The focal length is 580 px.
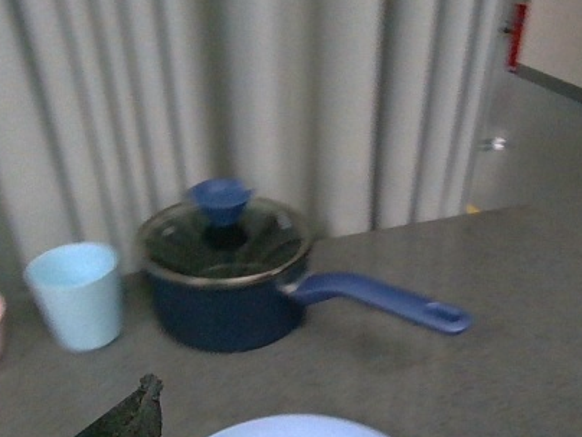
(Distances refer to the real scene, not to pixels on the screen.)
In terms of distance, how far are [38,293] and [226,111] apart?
0.887ft

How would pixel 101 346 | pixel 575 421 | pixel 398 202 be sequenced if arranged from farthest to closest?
1. pixel 398 202
2. pixel 101 346
3. pixel 575 421

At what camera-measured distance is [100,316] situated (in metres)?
0.533

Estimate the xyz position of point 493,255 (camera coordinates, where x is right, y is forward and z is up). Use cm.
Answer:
(25.3, 69.5, -4.6)

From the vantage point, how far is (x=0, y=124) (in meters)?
0.554

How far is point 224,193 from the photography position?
55.1 cm

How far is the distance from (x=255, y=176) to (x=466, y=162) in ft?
0.922

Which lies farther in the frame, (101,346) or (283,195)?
(283,195)

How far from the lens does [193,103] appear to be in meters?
0.600

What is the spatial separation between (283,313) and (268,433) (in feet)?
0.444

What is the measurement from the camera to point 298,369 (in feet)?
1.704

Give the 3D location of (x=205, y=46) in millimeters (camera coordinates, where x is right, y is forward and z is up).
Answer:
(-84, 599, 169)

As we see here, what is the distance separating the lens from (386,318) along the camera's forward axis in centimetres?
58.7

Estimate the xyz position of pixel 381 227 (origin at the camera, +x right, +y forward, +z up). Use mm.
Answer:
(120, 758, -12)

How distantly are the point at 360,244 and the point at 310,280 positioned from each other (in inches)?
8.51

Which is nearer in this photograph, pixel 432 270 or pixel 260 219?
pixel 260 219

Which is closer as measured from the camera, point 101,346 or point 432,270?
point 101,346

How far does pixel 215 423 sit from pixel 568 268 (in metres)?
0.463

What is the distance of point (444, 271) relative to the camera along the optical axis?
666 mm

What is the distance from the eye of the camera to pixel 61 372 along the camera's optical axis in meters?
0.520

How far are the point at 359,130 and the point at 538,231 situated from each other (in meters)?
0.293

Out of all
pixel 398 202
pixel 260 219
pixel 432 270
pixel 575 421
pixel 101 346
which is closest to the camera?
pixel 575 421

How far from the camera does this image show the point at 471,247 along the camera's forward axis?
713 mm
